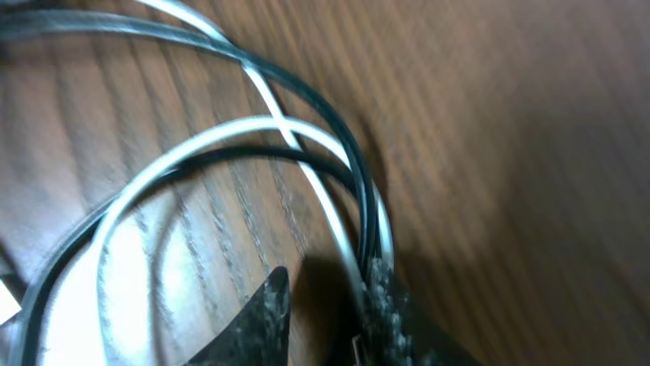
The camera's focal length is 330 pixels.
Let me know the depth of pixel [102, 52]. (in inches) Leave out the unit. 4.4
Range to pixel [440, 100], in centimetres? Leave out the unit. 10.9
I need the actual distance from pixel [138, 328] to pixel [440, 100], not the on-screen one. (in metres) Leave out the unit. 0.121
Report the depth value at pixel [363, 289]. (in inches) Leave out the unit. 4.0
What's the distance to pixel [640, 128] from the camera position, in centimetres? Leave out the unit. 10.9
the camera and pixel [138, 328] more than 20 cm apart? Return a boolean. False
